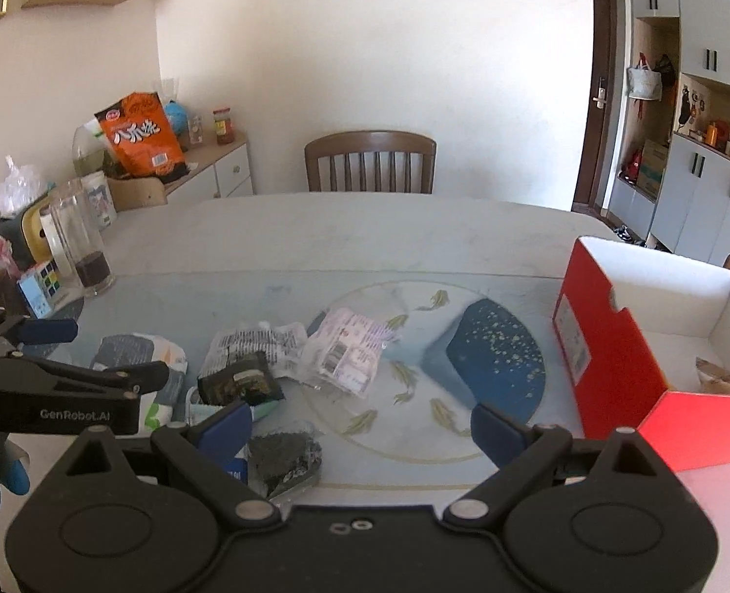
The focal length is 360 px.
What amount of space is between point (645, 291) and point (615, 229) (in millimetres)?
2543

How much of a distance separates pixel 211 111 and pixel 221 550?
1.465 meters

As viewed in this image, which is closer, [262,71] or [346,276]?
[346,276]

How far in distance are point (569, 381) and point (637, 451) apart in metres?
0.278

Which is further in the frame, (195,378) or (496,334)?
(496,334)

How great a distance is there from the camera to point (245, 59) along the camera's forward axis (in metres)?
1.055

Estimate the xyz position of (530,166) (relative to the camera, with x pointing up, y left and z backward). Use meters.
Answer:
(0.506, -0.626, -1.226)

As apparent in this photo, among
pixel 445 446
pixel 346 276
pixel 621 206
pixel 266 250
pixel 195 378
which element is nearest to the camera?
pixel 445 446

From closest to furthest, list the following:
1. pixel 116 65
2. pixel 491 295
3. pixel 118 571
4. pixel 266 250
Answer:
pixel 118 571 < pixel 491 295 < pixel 266 250 < pixel 116 65

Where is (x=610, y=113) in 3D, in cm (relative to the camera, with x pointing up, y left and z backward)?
(156.7, -203.4, -224.4)

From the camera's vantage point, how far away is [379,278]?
1.482ft

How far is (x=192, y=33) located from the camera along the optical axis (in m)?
0.975

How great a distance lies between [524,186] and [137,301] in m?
1.330

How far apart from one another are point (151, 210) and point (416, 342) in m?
0.705

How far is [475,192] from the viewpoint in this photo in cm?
131.2

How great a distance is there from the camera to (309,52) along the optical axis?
1047 millimetres

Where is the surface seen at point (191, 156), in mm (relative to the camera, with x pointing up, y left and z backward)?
(479, 580, -1065)

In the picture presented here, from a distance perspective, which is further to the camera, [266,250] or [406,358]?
[266,250]

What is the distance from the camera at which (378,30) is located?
99.0 cm

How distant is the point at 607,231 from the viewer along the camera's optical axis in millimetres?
600

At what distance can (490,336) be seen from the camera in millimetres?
362

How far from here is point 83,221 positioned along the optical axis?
39.9cm

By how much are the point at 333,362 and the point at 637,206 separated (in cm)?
294.7
